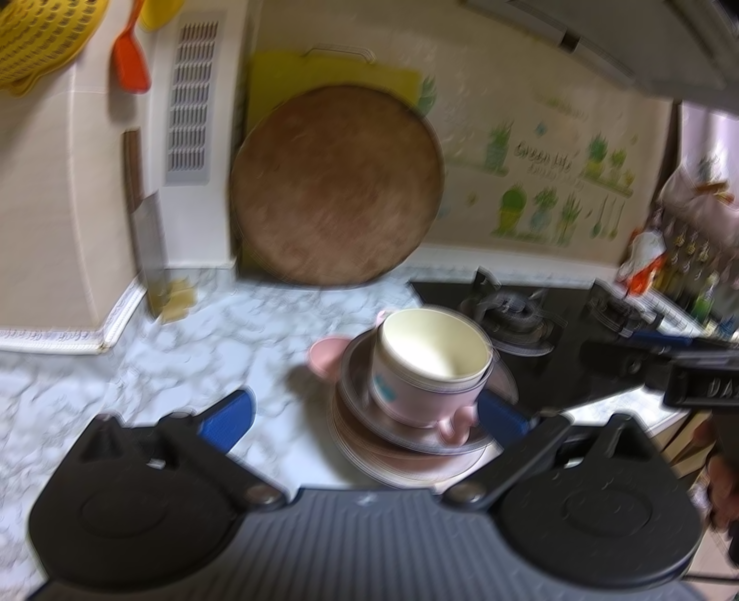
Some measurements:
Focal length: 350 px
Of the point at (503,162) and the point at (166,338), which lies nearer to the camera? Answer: the point at (166,338)
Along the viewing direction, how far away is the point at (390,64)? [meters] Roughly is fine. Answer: It's 0.58 metres away.
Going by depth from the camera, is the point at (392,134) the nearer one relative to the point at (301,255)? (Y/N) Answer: Y
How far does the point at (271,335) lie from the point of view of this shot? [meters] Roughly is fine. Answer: That's 0.51 metres.
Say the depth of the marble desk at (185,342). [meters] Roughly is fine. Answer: Somewhere near 0.46 metres.
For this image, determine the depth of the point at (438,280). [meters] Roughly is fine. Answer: Depth: 0.76 metres.
